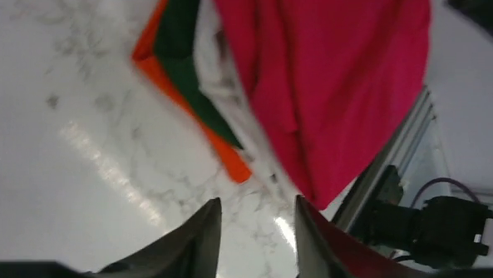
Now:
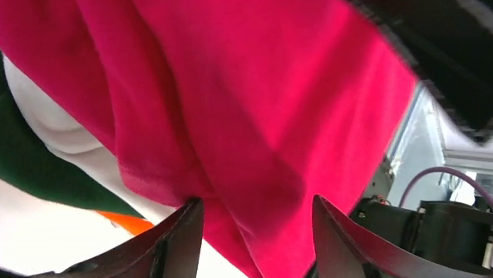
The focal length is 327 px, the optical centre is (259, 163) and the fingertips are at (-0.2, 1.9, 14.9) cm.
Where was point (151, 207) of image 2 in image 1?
[252, 139]
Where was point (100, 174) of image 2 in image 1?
[226, 109]
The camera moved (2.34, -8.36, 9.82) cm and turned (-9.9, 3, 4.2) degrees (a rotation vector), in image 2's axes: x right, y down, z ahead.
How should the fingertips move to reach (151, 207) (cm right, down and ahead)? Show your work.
Same point in image 1: (252, 139)
Lens distortion: small
Corrected for the turn = (252, 139) rotated by (9.9, -3, -4.2) degrees = (230, 82)
Disparity in y = 82 - 207 = -125 px
Pixels from centre = 82 - 163 = -81 px
Depth = (focal length * move down - pixels from centre * move ahead) / disparity = (327 * (-8.36) - (-81) * 9.82) / (-125) = (-2733.72 - (-795.42)) / (-125) = -1938.3 / (-125) = 15.5 cm
Right of the camera = (x - centre x) * depth / focal length = (151 - 259) * 15.5 / 327 = -5.1 cm
Down from the camera = (y - centre y) * depth / focal length = (207 - 163) * 15.5 / 327 = 2.1 cm
From the fingertips = (right, down, depth) - fingertips = (-5.1, 2.1, 15.5) - (-0.2, 1.9, 14.9) = (-4.9, 0.2, 0.6) cm
Between the fingers? maybe
